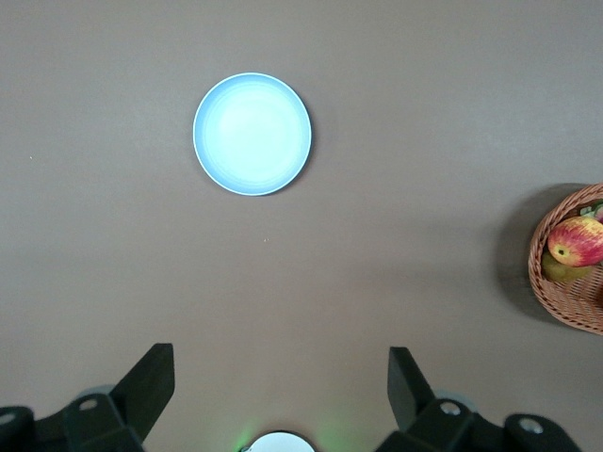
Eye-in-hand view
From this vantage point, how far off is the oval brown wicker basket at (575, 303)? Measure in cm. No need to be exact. Roughly 62 centimeters from the viewpoint.
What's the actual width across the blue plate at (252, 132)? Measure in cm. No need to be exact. About 20 centimeters across.
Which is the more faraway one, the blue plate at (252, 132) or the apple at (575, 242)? the blue plate
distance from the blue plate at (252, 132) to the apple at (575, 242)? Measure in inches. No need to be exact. Roughly 20 inches in a straight line.
